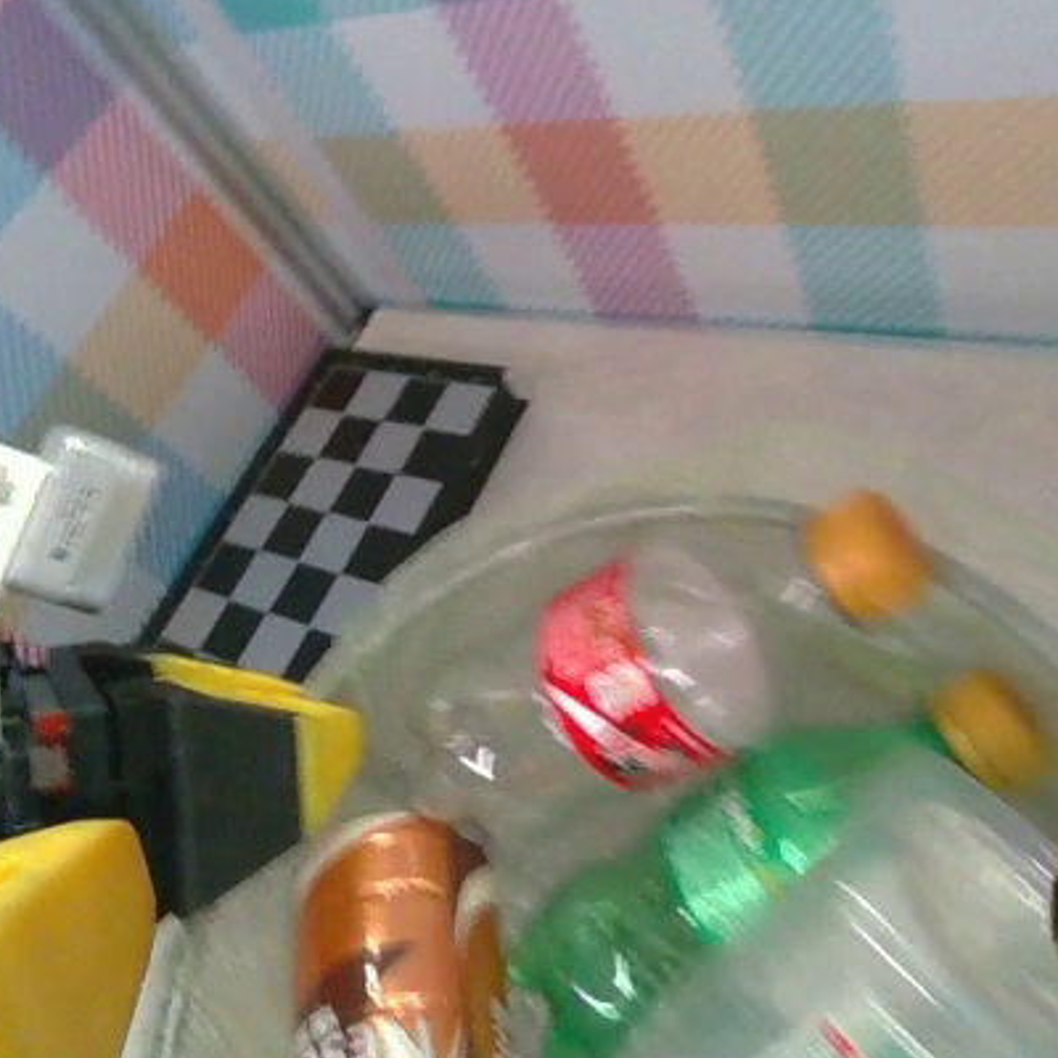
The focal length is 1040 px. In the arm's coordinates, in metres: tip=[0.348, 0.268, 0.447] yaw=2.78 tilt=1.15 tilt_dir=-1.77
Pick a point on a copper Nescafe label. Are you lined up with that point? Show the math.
Copper Nescafe label: at (398, 942)
Going straight down, the gripper lands: below the image
Error right in the image ≈ -0.116 m
Error up in the image ≈ 0.044 m
Image right, in the arm's axes = (cos(yaw), sin(yaw)) = (cos(2.78), sin(2.78)) = (-0.935, 0.354)
Image up, in the arm's axes = (-sin(yaw), cos(yaw)) = (-0.354, -0.935)
Move = error right · image right + error up · image up = -0.116 · (-0.935, 0.354) + 0.044 · (-0.354, -0.935) = (0.093, -0.082) m
Goal = tip + move = (0.348, 0.268) + (0.093, -0.082) = (0.441, 0.186) m
Length of the move = √(0.093² + (-0.082)²) = 0.124 m
Lined up (within 0.02 m)? 0.124 ≥ 0.02, so no
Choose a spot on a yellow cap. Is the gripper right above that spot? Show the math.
Yellow cap: at (868, 559)
Going straight down, the gripper lands: below the image
Error right in the image ≈ 0.023 m
Error up in the image ≈ 0.109 m
Image right, in the arm's axes = (cos(yaw), sin(yaw)) = (cos(2.78), sin(2.78)) = (-0.935, 0.354)
Image up, in the arm's axes = (-sin(yaw), cos(yaw)) = (-0.354, -0.935)
Move = error right · image right + error up · image up = 0.023 · (-0.935, 0.354) + 0.109 · (-0.354, -0.935) = (-0.060, -0.094) m
Goal = tip + move = (0.348, 0.268) + (-0.060, -0.094) = (0.288, 0.174) m
Length of the move = √((-0.060)² + (-0.094)²) = 0.112 m
Lined up (within 0.02 m)? 0.112 ≥ 0.02, so no
